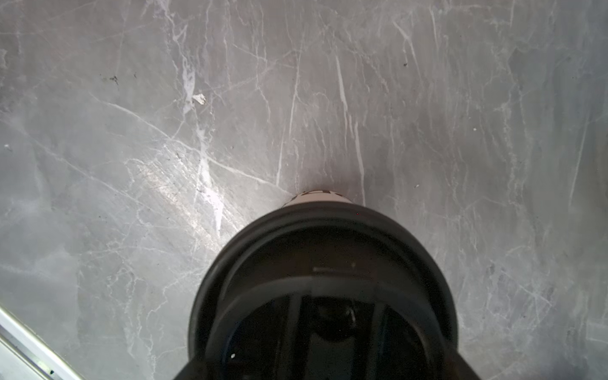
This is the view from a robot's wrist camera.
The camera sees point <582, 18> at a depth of 17.1 cm.
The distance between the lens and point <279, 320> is 8.1 cm.
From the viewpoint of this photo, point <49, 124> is 19.7 cm away.
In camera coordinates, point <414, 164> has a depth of 19.1 cm.
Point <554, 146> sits 18.5 cm from the camera.
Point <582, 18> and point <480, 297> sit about 19.0 cm from each other.
